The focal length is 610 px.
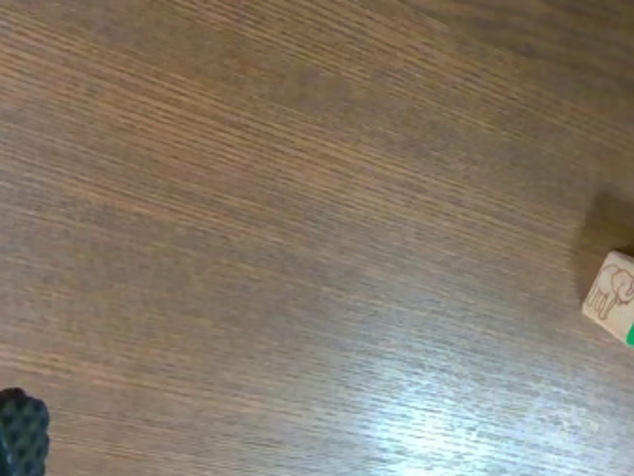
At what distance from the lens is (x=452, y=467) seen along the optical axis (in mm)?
276

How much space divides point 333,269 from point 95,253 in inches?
3.47

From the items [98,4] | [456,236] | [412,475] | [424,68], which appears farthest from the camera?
[412,475]

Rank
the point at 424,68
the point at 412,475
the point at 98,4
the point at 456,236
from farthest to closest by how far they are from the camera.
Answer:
the point at 412,475
the point at 456,236
the point at 424,68
the point at 98,4

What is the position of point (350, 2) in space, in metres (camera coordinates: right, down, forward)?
(0.012, -0.083, 0.212)

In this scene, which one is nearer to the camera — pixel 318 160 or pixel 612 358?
pixel 318 160

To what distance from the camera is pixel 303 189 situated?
22.9 centimetres

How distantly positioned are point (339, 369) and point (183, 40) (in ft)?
0.461

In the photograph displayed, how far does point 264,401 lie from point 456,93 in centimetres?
14.4

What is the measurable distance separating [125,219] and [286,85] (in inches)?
2.95

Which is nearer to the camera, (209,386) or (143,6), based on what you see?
(143,6)

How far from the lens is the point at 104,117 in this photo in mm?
211

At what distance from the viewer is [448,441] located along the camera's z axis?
10.69 inches

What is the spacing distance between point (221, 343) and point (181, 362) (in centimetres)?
1.7

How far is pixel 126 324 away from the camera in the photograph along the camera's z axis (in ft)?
0.764

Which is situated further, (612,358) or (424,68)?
(612,358)

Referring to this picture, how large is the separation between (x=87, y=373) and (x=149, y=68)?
11.6 centimetres

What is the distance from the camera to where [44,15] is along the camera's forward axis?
19.8 centimetres

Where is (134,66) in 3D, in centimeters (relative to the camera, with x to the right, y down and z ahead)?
(-6.2, -5.8, 20.7)

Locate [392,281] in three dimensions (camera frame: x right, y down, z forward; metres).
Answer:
(0.030, 0.017, 0.245)

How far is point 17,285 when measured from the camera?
0.729ft

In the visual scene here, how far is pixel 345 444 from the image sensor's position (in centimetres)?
26.3

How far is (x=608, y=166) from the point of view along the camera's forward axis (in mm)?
246
